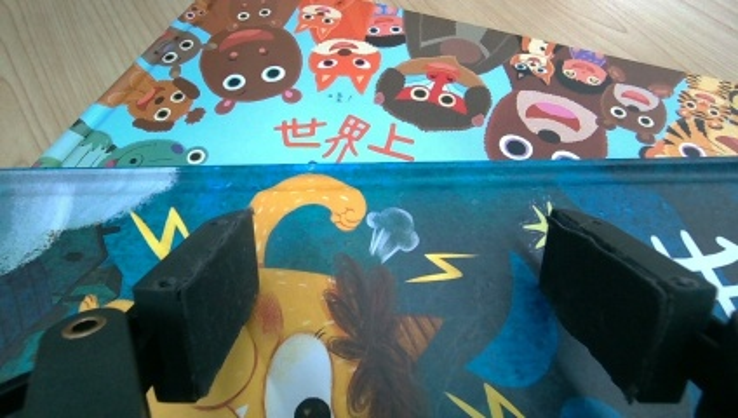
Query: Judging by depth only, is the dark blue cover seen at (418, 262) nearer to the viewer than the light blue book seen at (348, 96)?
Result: yep
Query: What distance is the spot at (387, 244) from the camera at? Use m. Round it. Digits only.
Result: 0.11
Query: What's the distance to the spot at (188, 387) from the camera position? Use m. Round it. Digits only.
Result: 0.06
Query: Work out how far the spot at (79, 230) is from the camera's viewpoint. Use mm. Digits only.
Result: 111
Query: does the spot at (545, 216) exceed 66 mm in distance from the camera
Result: yep
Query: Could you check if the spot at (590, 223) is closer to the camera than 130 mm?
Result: yep
